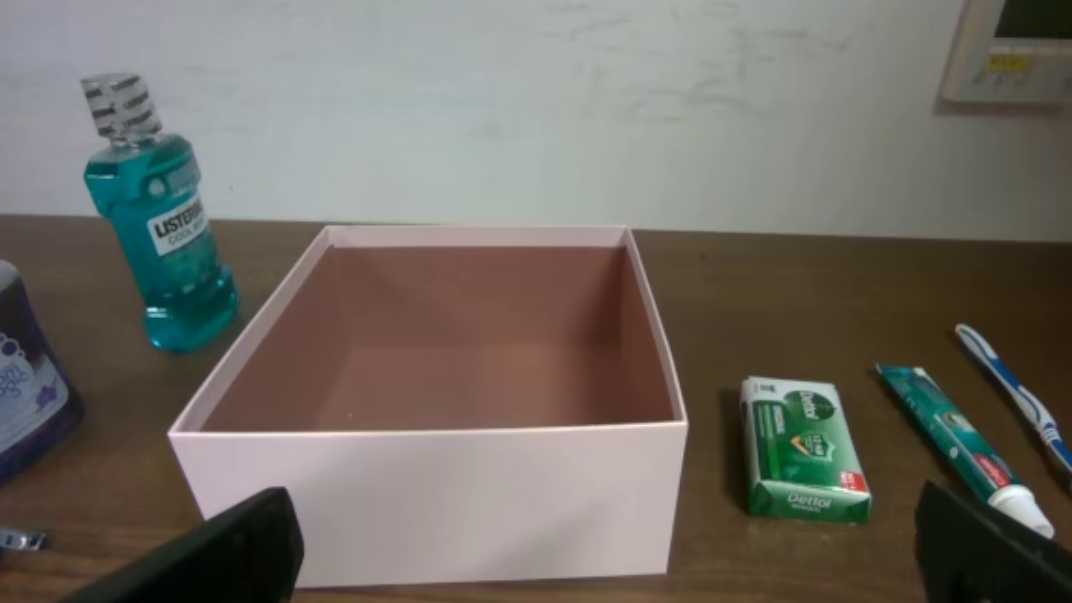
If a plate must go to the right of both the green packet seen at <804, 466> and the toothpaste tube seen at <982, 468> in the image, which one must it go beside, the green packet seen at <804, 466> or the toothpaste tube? the toothpaste tube
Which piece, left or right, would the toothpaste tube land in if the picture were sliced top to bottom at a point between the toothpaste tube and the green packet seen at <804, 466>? right
